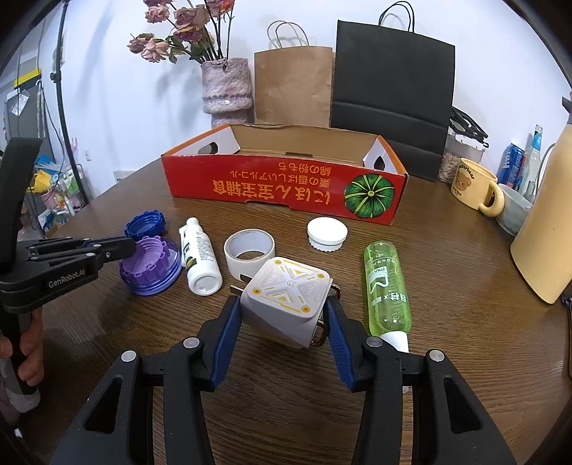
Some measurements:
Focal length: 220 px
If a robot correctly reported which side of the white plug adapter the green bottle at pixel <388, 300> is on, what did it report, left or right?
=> right
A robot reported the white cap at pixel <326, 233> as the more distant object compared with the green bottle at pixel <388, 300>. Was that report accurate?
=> yes
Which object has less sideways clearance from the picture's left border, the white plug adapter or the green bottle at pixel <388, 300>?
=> the white plug adapter
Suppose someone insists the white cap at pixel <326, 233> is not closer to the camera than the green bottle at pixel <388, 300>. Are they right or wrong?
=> right
